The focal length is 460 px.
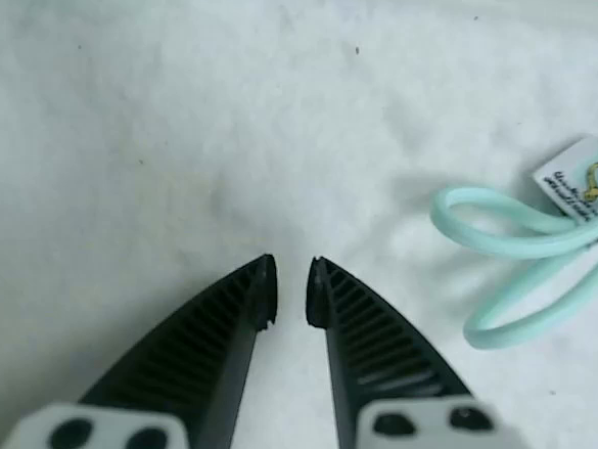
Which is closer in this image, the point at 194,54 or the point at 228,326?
the point at 228,326

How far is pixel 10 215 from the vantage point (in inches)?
6.17

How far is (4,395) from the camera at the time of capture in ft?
0.501

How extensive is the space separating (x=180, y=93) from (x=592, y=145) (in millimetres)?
155

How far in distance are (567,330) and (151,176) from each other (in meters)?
0.163

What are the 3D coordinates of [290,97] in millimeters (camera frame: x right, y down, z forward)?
(-3, -46, 169)

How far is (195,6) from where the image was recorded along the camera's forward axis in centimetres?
16.7

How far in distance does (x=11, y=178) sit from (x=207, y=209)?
65 millimetres

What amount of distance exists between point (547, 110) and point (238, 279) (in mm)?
135

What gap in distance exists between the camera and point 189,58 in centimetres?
16.6

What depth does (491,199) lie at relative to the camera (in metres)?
0.163

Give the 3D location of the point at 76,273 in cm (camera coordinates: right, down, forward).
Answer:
(-7.5, 1.7, 15.8)

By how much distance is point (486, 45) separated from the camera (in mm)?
173

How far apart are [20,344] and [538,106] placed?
0.203 m

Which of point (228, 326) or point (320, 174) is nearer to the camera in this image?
point (228, 326)

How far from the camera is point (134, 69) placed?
164mm

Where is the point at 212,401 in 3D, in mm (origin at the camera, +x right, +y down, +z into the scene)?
(-16, 33, 86)

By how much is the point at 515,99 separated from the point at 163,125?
13.2 cm

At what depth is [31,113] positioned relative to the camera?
160 mm

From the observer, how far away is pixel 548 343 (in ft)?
0.566

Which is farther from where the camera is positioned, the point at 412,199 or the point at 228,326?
the point at 412,199
